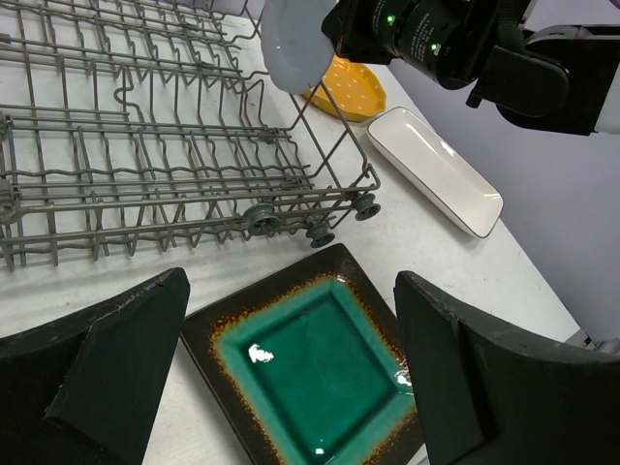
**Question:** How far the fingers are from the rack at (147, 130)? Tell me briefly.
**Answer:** Distance from the fingertips to the rack: 351 mm.

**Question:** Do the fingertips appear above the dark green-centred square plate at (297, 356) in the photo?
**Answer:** Yes.

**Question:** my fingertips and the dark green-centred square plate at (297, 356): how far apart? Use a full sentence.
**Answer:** The dark green-centred square plate is located 225 mm from the end effector's fingertips.

